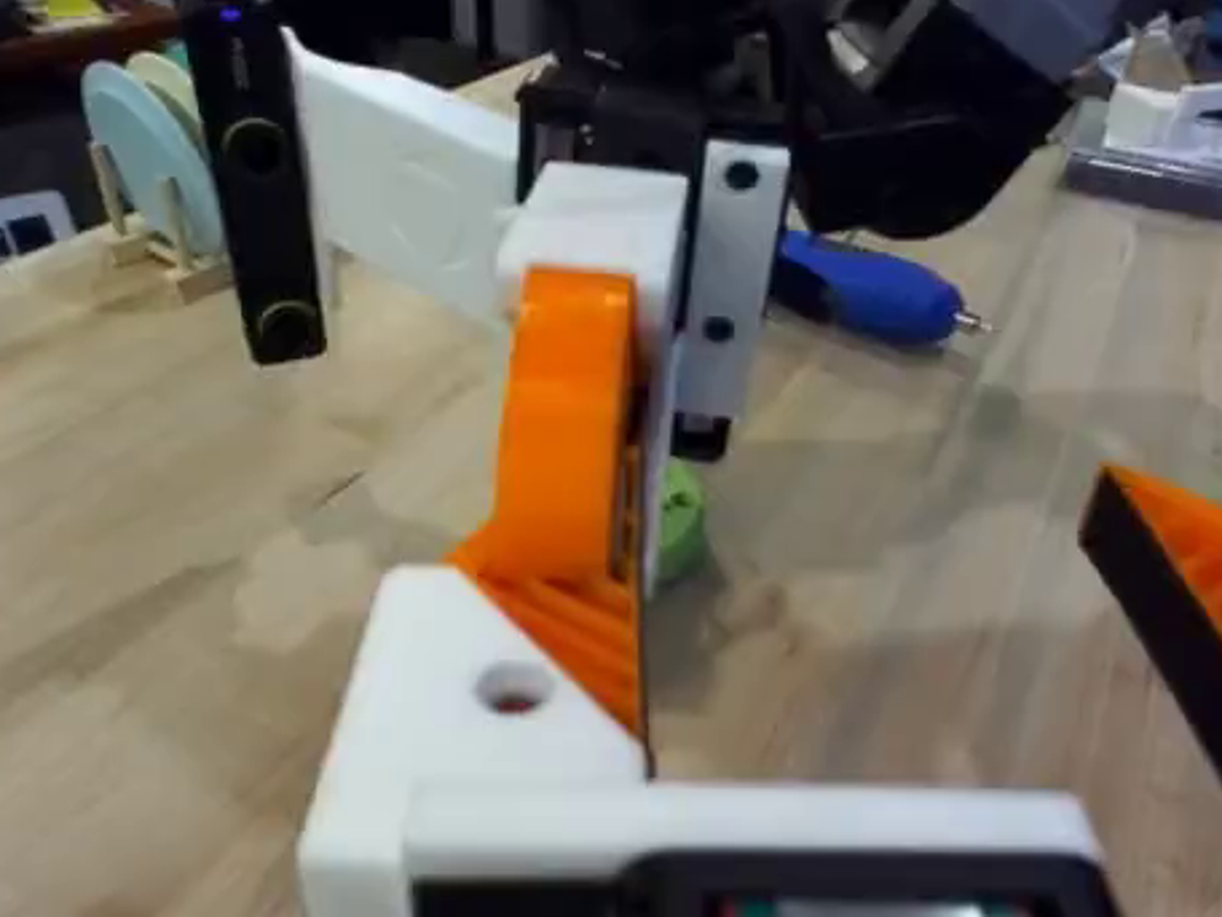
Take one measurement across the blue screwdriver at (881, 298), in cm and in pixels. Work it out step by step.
True size ≈ 4.7 cm
Endpoints: (869, 337), (894, 258)
Size in the image = √((894 - 869)² + (337 - 258)²) = 83 px
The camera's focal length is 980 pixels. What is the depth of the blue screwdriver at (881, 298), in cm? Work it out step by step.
Distance from the camera = focal length · true size / size in the image = 980 · 4.7 / 83 = 55.5 cm
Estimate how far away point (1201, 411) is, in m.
0.537
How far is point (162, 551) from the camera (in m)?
0.401
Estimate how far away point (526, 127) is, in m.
0.230
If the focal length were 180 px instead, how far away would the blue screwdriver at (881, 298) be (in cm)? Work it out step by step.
Distance from the camera = focal length · true size / size in the image = 180 · 4.7 / 83 = 10.2 cm
